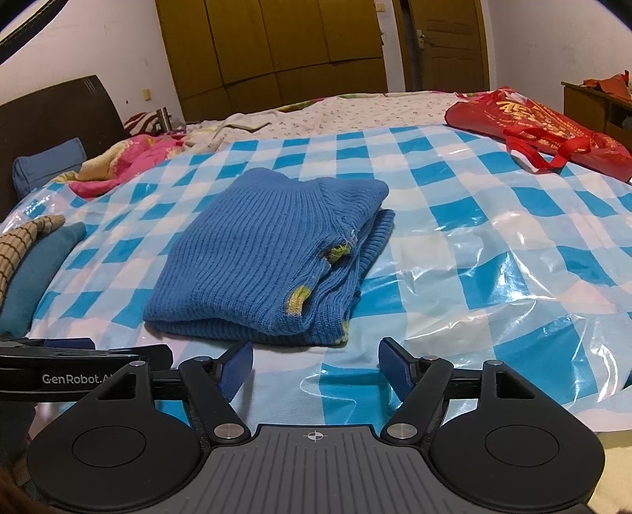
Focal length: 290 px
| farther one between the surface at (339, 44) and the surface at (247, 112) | surface at (247, 112) |
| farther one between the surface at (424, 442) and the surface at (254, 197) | surface at (254, 197) |
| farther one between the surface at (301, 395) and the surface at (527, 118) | surface at (527, 118) |
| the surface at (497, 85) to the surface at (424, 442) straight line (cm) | 330.9 |
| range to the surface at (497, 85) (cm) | 208.7 |
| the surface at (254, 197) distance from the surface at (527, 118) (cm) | 58.3 |
